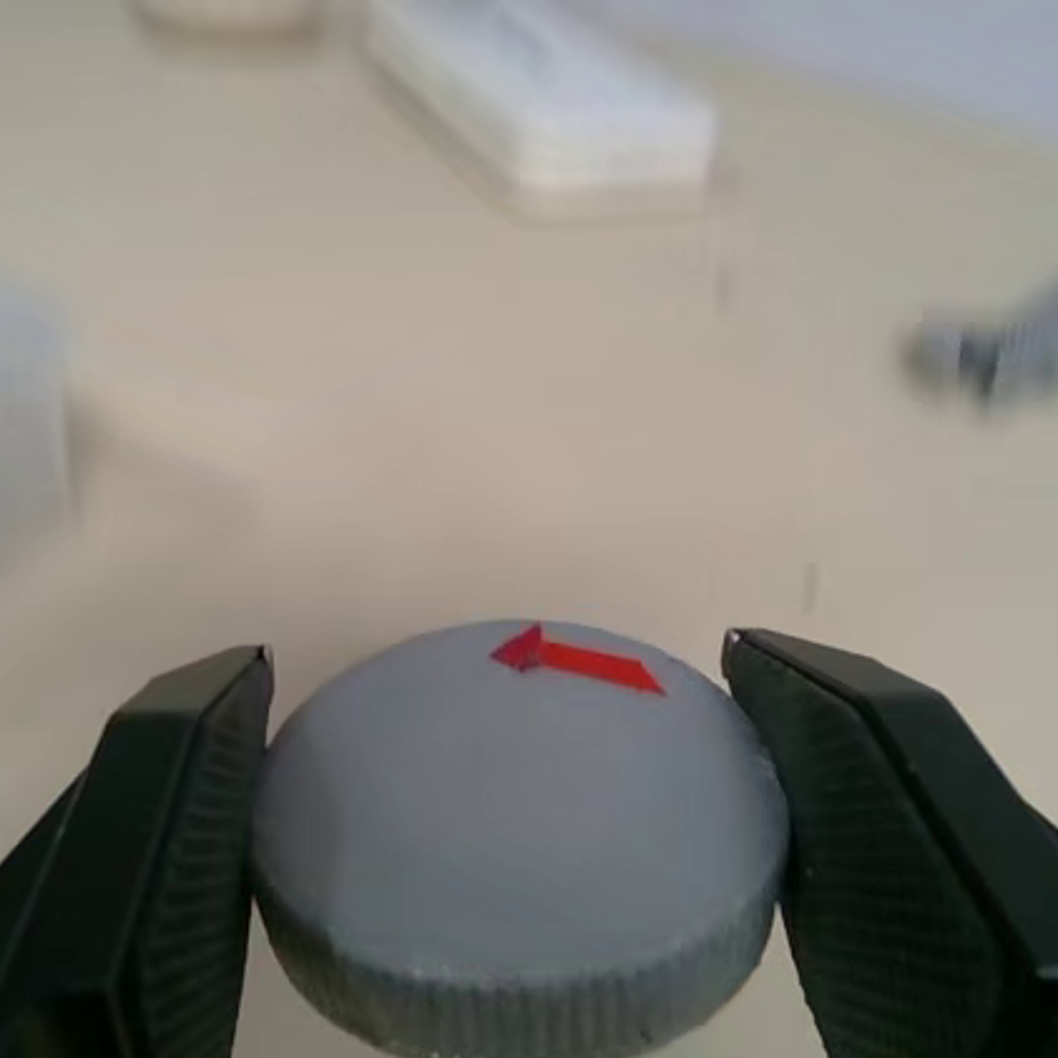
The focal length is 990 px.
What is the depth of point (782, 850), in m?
0.080
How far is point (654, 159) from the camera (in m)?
0.355
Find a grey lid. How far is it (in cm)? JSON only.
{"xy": [521, 865], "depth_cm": 7.5}
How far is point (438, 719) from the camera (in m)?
0.089
